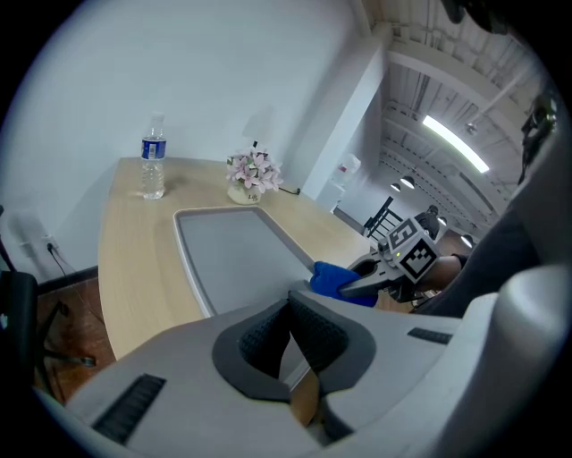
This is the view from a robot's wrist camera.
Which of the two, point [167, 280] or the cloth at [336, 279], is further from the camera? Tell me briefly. Farther: the cloth at [336, 279]
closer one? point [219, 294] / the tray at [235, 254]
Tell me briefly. point [219, 294]
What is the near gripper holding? The near gripper doesn't appear to be holding anything.
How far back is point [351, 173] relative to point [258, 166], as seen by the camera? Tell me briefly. 1.333 metres more distance.
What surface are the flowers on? A light wooden table
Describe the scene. A light wooden table stands by a pale wall, with a grey tray, a water bottle and a pot of pink flowers on it. A gripper fills the bottom of the view, and another gripper with black and white markers is at the right, next to something blue. Behind it is a room with a white beamed ceiling and bright lights.
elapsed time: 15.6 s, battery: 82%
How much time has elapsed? 15.6 s
